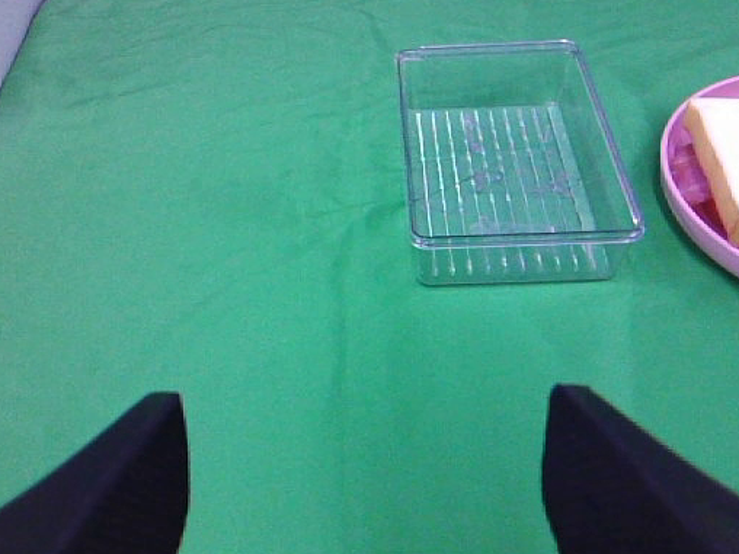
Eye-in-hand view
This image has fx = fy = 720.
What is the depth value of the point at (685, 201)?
459 millimeters.
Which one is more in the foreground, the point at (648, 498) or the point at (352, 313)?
The point at (648, 498).
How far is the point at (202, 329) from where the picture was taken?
428 millimeters.
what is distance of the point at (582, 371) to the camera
405 millimeters.
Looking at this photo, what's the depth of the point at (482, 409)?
391 millimeters.
